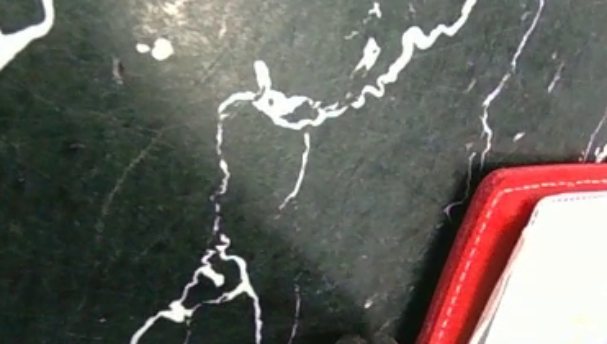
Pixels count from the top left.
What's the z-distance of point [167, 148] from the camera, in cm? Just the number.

10

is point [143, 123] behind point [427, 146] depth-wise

no

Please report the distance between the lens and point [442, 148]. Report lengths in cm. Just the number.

13

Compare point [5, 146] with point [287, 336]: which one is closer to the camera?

point [5, 146]

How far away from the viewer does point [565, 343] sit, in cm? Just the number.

18

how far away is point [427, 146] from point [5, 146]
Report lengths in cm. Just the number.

7

